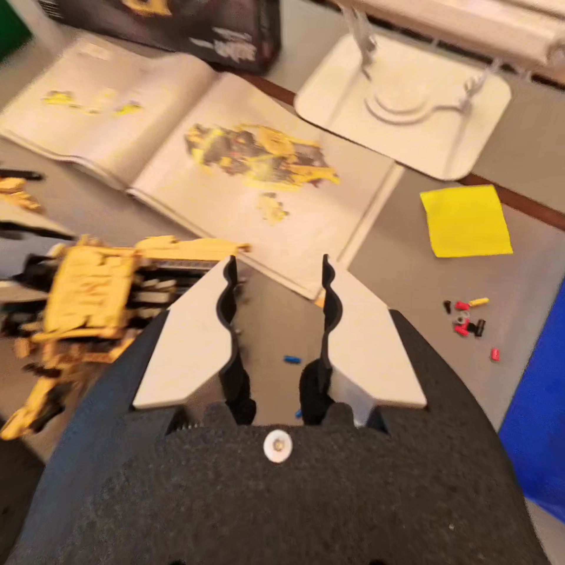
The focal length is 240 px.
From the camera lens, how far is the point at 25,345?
0.729 ft

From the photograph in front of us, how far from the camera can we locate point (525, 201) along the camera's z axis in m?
0.254

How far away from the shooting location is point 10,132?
328 mm

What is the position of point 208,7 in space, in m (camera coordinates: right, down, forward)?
(-0.087, -0.322, 0.278)

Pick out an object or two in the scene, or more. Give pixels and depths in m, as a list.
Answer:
- yellow paper square (464, 219): 0.251 m
- car (89, 290): 0.191 m

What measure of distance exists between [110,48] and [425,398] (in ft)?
1.858

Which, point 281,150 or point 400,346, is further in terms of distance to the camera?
point 281,150

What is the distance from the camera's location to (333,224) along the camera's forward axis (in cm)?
26.3

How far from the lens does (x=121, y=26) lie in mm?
343

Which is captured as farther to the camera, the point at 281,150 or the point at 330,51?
the point at 330,51

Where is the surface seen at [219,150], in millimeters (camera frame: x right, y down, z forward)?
(-73, -154, 276)

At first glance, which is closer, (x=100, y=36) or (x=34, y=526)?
(x=34, y=526)

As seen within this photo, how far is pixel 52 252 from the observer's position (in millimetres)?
209

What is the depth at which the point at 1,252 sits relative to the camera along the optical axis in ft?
0.931

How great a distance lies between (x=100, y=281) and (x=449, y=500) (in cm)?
23.6

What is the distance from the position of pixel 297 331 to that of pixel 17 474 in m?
0.277

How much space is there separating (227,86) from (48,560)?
1.241 feet

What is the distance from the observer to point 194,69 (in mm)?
296
